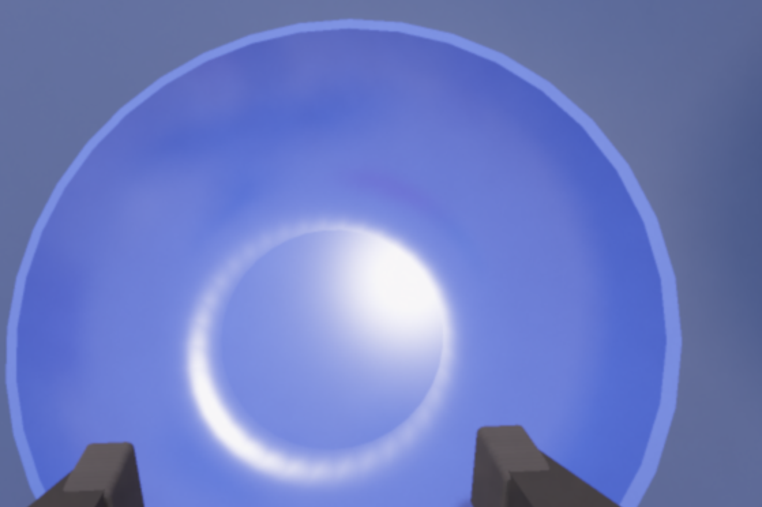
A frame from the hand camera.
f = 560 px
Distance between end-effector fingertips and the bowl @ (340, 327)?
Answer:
2.9 inches
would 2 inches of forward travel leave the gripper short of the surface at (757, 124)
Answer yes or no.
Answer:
yes
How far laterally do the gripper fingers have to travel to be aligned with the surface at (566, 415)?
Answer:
2.6 inches right
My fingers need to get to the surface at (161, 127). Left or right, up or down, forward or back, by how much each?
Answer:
1.7 inches left, 2.3 inches up, 3.7 inches forward
